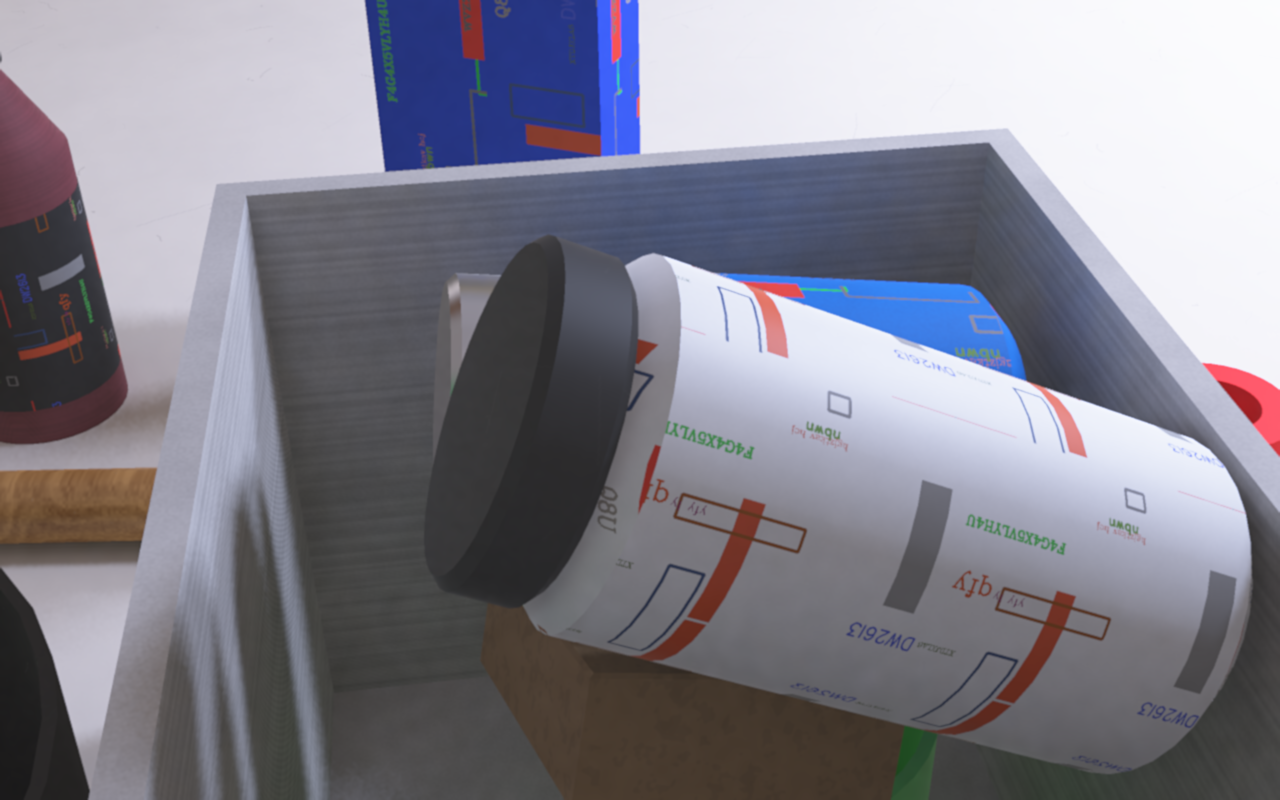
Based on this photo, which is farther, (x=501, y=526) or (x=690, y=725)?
(x=690, y=725)

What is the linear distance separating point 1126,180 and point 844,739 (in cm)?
52.3

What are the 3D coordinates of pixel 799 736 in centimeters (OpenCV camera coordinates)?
(3.0, 6.4, 28.6)

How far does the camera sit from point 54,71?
2.865 ft

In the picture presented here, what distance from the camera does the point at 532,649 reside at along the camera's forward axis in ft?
0.99

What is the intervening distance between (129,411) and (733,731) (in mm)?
378

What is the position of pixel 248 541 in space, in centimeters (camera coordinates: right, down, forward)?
(-8.3, 3.0, 31.9)

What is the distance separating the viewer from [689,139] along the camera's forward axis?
30.95 inches

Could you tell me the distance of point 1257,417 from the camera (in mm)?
551

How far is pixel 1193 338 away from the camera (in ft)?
2.04

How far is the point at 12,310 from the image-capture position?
0.54 m

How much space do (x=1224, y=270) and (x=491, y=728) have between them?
1.335 feet

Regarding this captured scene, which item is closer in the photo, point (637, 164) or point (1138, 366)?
point (1138, 366)

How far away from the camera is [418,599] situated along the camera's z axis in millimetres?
439

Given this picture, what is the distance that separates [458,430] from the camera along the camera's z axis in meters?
0.26

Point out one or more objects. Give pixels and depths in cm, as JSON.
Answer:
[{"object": "jar", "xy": [833, 513], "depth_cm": 22.8}]

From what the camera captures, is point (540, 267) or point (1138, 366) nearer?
point (540, 267)

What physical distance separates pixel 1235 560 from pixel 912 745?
0.12 meters
